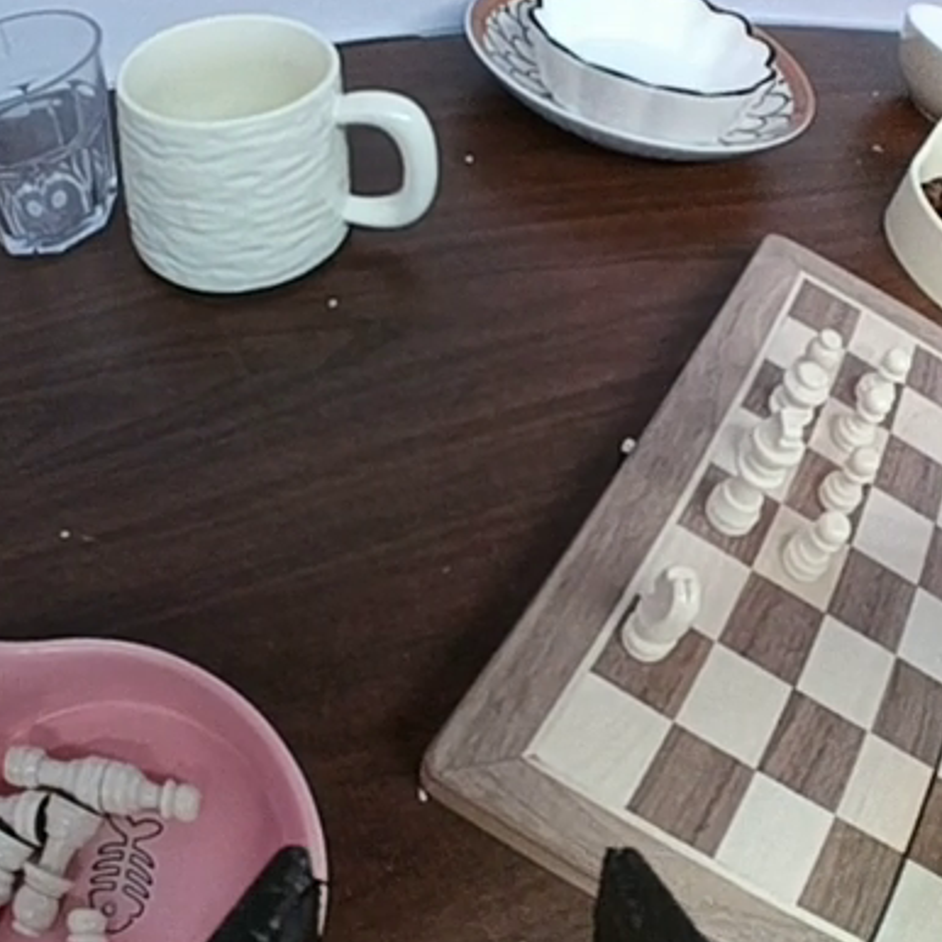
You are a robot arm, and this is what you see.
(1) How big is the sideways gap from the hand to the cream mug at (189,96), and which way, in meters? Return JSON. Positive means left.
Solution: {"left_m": 0.118}
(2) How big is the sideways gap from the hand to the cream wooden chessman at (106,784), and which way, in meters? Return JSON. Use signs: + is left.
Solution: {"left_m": 0.098}
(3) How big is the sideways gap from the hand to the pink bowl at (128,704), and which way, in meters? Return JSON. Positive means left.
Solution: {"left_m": 0.098}
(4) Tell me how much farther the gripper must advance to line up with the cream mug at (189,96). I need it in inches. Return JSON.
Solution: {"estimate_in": 11.5}
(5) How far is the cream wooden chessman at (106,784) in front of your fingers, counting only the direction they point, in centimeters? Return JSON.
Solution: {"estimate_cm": 8.4}
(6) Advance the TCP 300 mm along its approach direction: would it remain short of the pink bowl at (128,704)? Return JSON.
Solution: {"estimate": false}
